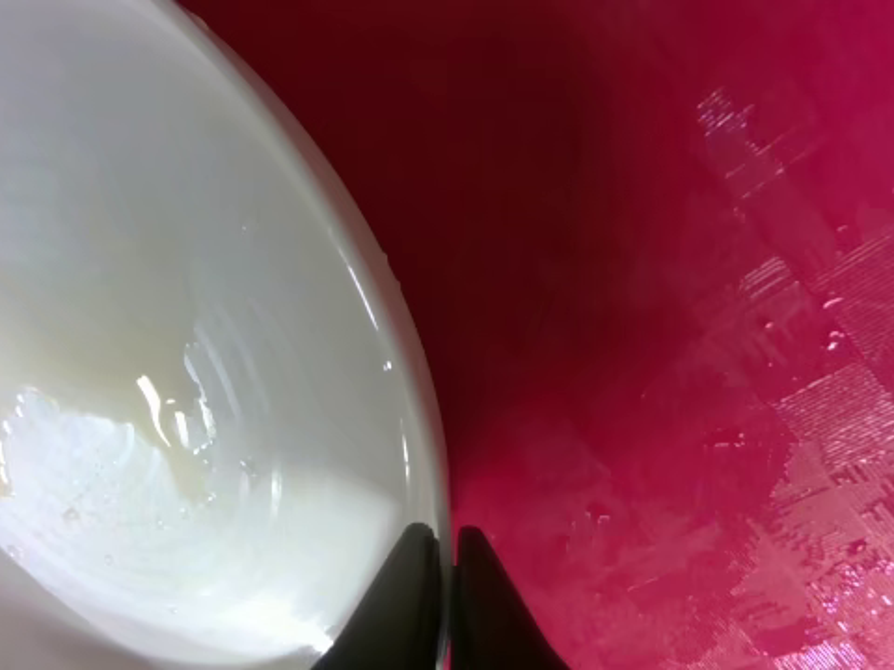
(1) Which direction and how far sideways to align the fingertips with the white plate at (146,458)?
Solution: 2.6 inches to the left
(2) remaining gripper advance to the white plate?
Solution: 1.5 inches
